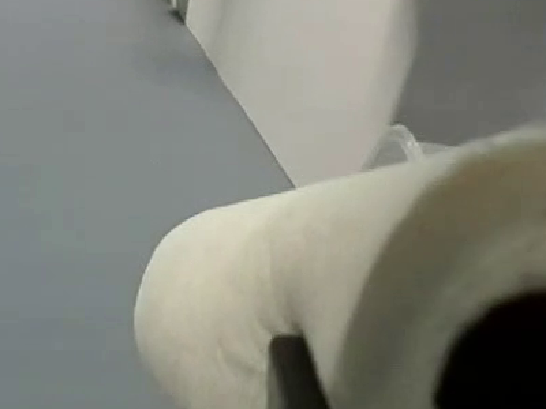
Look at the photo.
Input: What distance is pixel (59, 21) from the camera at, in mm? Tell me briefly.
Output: The z-distance from the camera to pixel (59, 21) is 1117 mm.
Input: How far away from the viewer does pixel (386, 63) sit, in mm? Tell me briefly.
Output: The distance between the lens and pixel (386, 63) is 814 mm.
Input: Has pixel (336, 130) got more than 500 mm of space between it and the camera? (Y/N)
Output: Y
